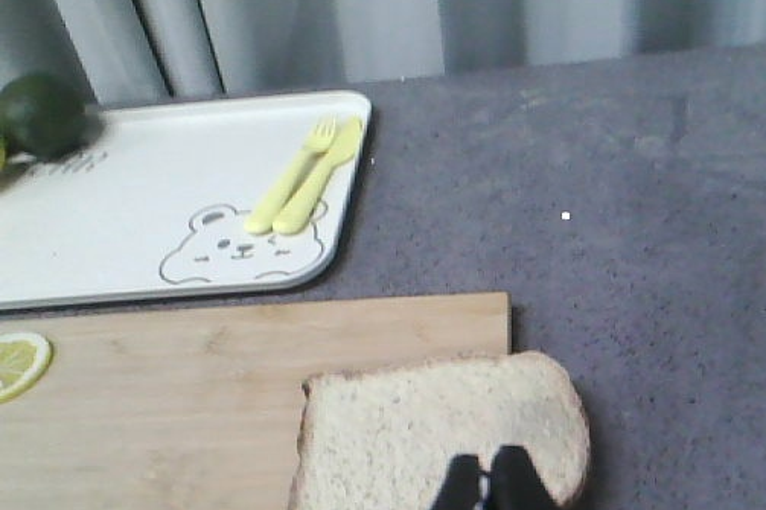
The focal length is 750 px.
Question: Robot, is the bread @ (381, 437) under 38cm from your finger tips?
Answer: yes

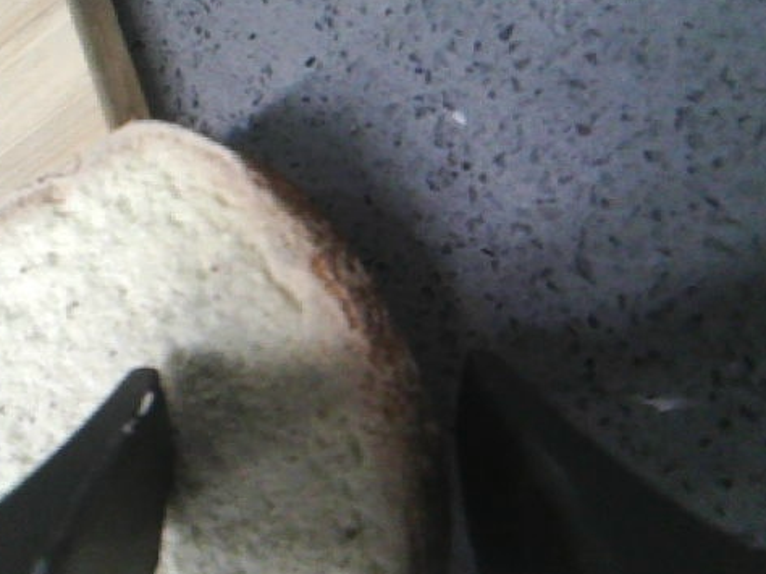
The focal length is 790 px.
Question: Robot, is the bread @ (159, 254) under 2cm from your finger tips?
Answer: no

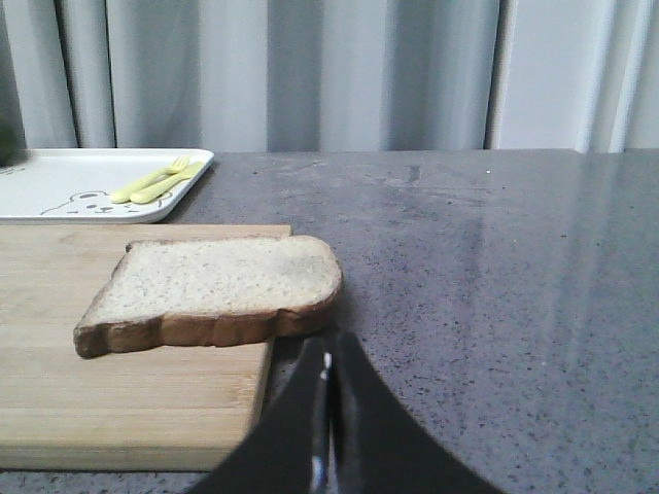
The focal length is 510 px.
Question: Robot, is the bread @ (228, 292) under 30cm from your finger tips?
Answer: yes

